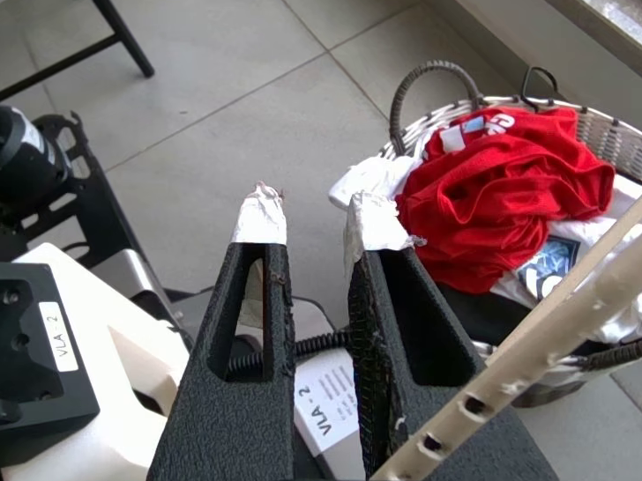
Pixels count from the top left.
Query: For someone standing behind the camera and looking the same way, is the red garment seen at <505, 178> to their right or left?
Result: right
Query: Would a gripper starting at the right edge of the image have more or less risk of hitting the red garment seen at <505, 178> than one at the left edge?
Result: more
